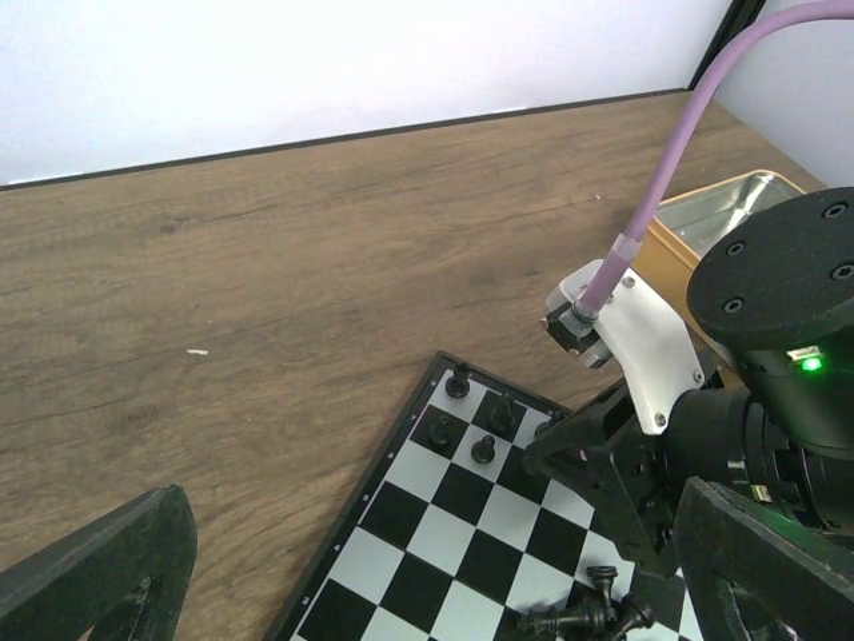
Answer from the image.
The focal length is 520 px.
<question>How much left-right adjustment before the fingers are lined up with the small black pawn at <458, 386>? Report lengths in cm. Answer in a sentence.</question>
<answer>To be in line with the small black pawn at <458, 386>, the fingertips should slide 1.8 cm to the right.</answer>
<question>How far left/right must the TCP travel to sit in line with the board at <446, 544>? Report lengths in cm. Answer in a sentence.</question>
<answer>The lateral offset of the board at <446, 544> from the gripper fingertips is 0.8 cm to the right.</answer>
<question>How far ahead of your fingertips is the board at <446, 544>, counting only the way the gripper faces? Report lengths in cm. Answer in a sentence.</question>
<answer>The forward distance from the fingertips along the gripper's axis to the board at <446, 544> is 15.4 cm.</answer>
<question>if the hand moves 60 cm straight ahead, does it still fall short of the small black pawn at <458, 386></question>
<answer>No</answer>
<question>What's the image-vertical offset of the board at <446, 544> from the gripper's line in the wrist camera? Report lengths in cm. Answer in a sentence.</question>
<answer>The TCP, moving up or down in the tool frame to center on the board at <446, 544>, needs to go 17.7 cm down.</answer>
